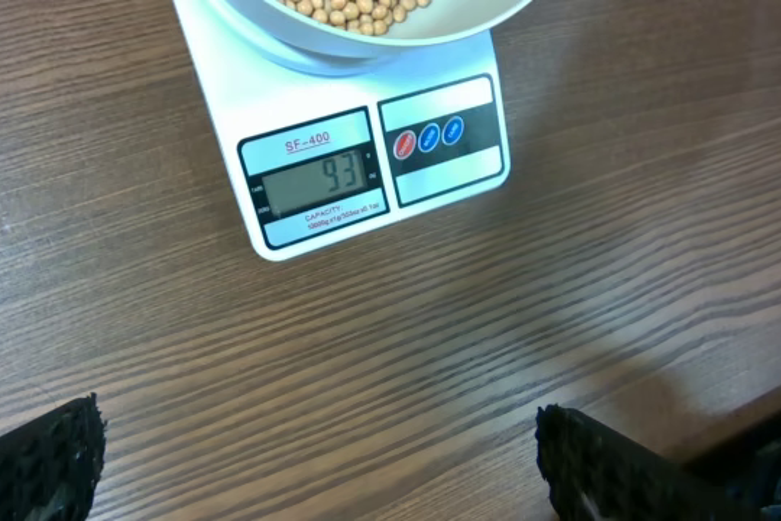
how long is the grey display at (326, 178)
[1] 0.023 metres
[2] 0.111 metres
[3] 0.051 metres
[3]
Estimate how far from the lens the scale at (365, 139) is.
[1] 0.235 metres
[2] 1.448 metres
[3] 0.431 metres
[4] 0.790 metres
[1]
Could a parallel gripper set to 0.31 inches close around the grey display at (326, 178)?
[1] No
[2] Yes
[1]
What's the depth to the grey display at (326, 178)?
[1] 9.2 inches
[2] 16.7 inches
[1]
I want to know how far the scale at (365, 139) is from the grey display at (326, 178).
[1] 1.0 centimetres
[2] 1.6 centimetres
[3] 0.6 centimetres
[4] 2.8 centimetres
[4]
